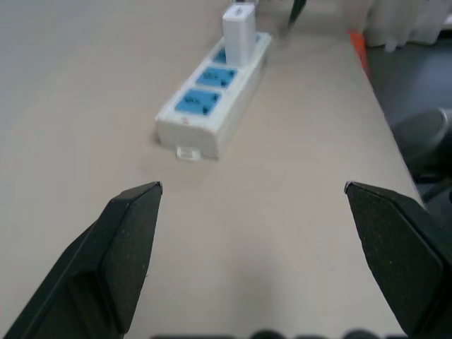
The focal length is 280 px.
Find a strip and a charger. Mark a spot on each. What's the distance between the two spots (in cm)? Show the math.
Strip: at (211, 98), depth ≈ 24.4 cm
Charger: at (239, 32), depth ≈ 25.0 cm
Difference in the image plane ≈ 6.7 cm
Depth difference = 25.0 - 24.4 = 0.6 cm
Straight-line distance = √(difference in the image plane² + depth difference²) = √(6.7² + 0.6²) = 6.7 cm
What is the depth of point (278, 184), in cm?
22.0
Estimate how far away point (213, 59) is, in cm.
28.6
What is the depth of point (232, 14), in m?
0.249
